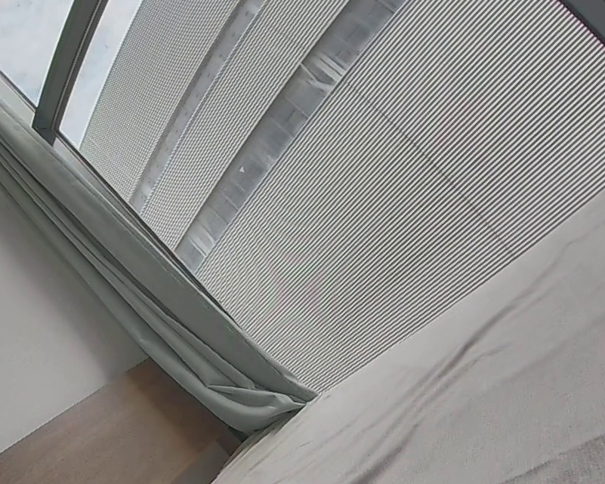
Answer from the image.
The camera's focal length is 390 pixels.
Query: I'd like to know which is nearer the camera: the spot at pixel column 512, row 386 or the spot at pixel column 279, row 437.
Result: the spot at pixel column 512, row 386
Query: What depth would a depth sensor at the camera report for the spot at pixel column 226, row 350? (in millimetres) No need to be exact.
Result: 1189 millimeters
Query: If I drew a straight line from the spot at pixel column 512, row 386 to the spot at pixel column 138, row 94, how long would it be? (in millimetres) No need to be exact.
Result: 1396 millimeters
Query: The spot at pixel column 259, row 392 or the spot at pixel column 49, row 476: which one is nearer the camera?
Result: the spot at pixel column 49, row 476
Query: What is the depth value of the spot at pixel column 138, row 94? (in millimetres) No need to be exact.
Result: 1326 millimeters
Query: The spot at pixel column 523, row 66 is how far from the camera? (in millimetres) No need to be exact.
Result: 872 millimeters
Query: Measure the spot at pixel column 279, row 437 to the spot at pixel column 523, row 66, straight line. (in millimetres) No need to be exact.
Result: 1113 millimeters
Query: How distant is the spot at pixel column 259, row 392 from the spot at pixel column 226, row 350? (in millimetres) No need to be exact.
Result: 169 millimeters
